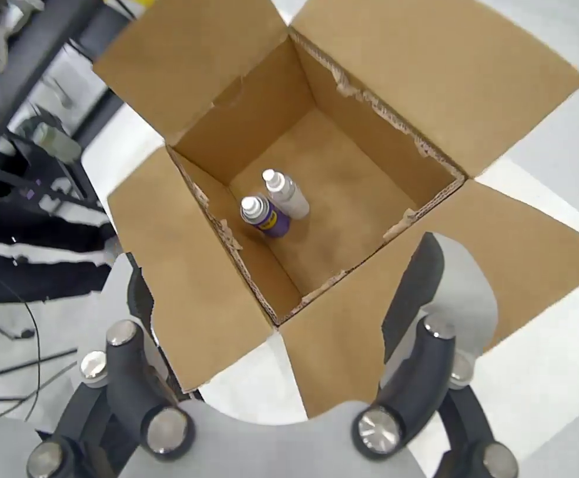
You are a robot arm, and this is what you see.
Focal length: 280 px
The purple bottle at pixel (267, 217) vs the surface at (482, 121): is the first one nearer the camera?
No
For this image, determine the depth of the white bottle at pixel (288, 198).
I'd say 396 mm.
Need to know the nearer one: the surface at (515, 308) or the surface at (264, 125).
The surface at (515, 308), by the look of it.
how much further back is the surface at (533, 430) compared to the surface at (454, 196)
Roughly 78 mm.
